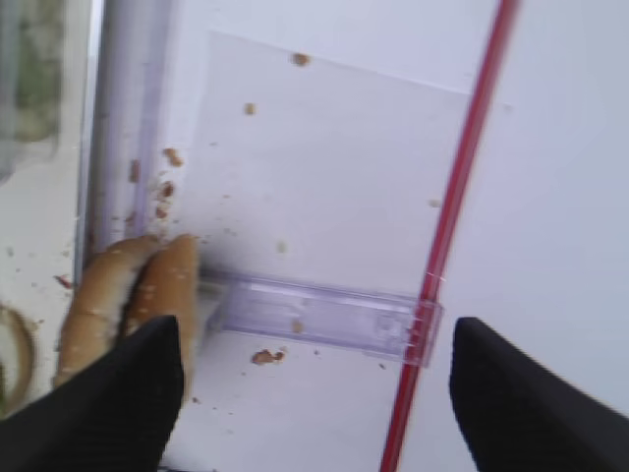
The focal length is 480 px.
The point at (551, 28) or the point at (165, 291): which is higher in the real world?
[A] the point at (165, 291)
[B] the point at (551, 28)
[A] the point at (165, 291)
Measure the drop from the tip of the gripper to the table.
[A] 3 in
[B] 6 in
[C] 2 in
[B] 6 in
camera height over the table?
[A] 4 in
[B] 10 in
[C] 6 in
[B] 10 in
